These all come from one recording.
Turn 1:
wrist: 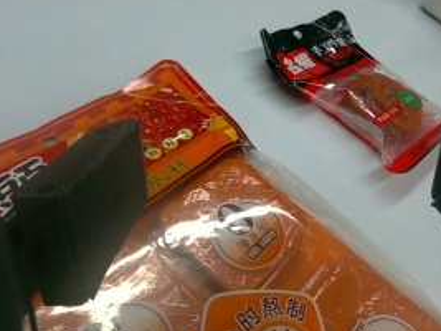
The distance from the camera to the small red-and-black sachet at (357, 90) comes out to 249 millimeters.
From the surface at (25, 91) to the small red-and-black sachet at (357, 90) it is 219 millimeters.
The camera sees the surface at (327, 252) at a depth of 169 millimeters.
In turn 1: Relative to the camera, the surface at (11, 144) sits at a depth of 203 millimeters.
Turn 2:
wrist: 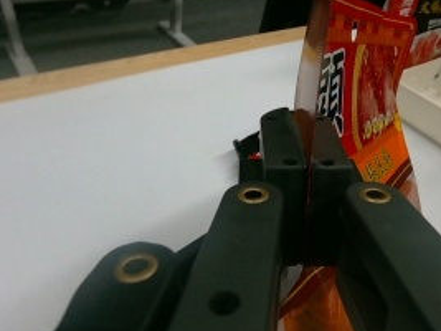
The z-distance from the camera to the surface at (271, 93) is 481 millimeters.
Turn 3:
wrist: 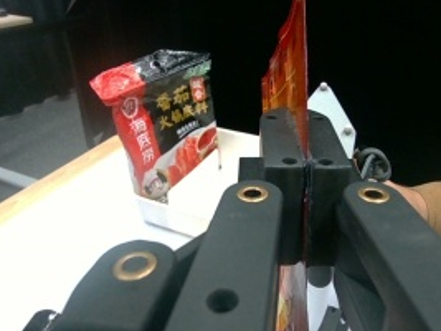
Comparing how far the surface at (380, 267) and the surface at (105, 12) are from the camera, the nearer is the surface at (380, 267).
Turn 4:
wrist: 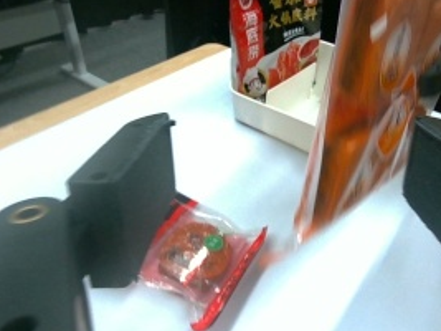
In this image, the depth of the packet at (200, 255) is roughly 311 millimeters.
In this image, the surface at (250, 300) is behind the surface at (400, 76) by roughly 111 millimeters.
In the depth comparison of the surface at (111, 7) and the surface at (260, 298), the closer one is the surface at (260, 298).
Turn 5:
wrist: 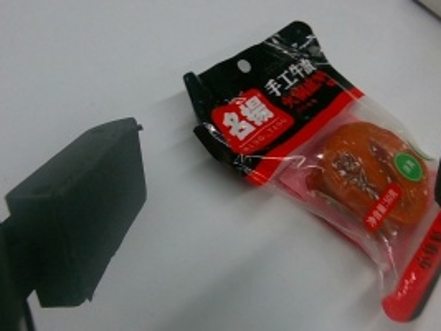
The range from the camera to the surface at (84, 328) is 140 millimeters.
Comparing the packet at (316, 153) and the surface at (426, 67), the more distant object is the surface at (426, 67).
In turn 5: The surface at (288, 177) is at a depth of 170 millimeters.
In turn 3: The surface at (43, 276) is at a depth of 441 millimeters.
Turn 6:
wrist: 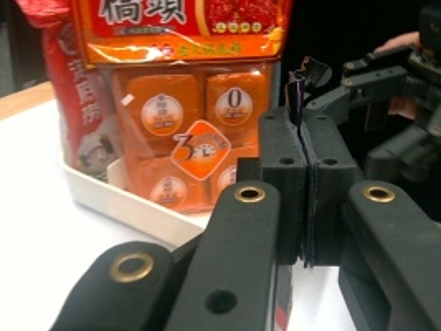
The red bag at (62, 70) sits 296 millimeters from the camera.
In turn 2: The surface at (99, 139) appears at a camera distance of 380 millimeters.
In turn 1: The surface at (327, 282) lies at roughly 158 millimeters from the camera.
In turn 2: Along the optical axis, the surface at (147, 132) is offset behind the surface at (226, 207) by 321 millimeters.
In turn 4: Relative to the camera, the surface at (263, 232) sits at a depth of 333 millimeters.
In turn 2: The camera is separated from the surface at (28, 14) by 1980 millimeters.
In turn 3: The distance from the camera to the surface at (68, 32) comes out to 1424 millimeters.
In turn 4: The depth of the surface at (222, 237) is 326 millimeters.
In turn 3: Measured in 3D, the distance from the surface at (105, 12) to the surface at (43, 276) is 1159 millimeters.
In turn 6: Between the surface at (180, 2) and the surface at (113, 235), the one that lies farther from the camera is the surface at (113, 235).
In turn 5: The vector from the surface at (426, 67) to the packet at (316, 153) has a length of 156 millimeters.
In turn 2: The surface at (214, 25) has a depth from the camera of 2204 millimeters.
